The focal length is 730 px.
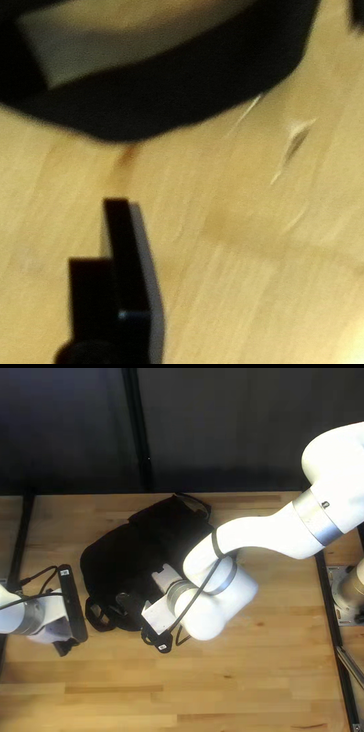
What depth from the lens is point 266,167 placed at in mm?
247

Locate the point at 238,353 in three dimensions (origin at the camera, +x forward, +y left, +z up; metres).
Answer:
(0.256, -0.018, -0.058)

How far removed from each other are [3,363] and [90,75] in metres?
0.10

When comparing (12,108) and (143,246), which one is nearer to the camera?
(143,246)

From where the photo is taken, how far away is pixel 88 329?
0.385ft

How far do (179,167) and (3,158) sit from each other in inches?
2.30

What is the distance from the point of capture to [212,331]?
0.832 ft

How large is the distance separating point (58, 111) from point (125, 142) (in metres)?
0.02

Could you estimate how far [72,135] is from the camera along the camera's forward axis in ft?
0.78

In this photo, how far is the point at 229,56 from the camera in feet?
0.77

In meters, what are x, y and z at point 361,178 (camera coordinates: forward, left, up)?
(0.251, -0.057, 0.001)

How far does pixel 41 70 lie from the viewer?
23.3 centimetres

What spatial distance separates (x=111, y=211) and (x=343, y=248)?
135 mm

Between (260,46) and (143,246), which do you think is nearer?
(143,246)

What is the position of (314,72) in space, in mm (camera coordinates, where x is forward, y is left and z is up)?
(244, -41, 35)

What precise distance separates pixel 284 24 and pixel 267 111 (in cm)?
2.8

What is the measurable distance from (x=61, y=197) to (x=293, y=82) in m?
0.08

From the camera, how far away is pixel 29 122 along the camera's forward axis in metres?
0.23

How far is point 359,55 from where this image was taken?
0.24m

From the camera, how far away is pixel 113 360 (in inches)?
4.18
